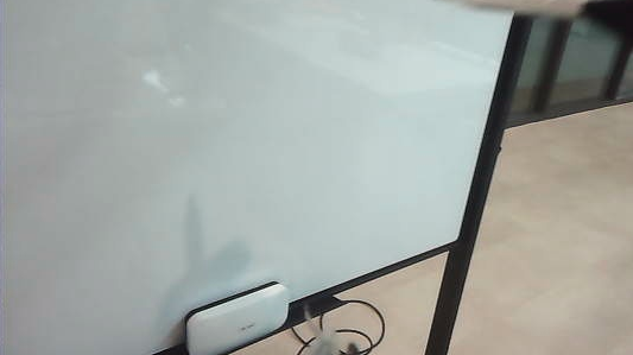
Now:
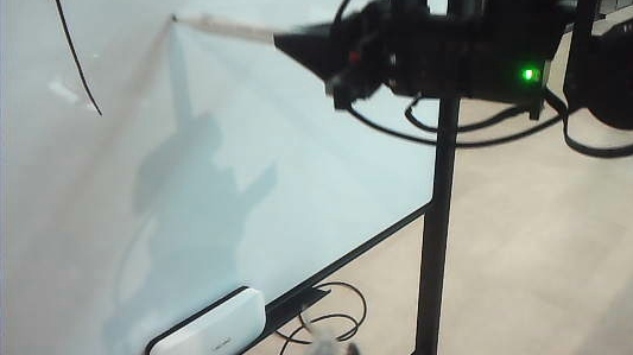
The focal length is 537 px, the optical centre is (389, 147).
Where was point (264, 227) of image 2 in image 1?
[300, 234]
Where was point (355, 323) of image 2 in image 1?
[371, 344]
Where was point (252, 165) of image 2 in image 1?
[300, 180]
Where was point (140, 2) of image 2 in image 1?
[238, 38]
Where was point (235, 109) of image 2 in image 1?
[295, 131]
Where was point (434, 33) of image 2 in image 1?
moved
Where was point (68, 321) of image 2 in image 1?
[131, 279]
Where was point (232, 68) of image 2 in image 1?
[299, 97]
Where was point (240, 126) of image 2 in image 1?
[297, 146]
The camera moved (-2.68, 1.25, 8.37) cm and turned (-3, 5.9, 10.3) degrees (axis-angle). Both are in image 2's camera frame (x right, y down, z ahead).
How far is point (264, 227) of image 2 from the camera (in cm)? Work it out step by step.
In image 1: (300, 234)
Lens distortion: small
With the camera's turn undone = (300, 234) rotated by (3, -5.9, -10.3) degrees = (258, 227)
Parallax in x = 258 − 264 = -6 px, too small to triangulate
Depth by eye ≈ 61.0 cm
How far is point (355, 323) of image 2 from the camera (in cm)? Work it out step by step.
In image 1: (371, 344)
Lens distortion: small
With the camera's turn undone = (371, 344) rotated by (3, -5.9, -10.3) degrees = (349, 319)
Parallax in x = 349 − 355 = -6 px, too small to triangulate
Depth by eye ≈ 158.9 cm
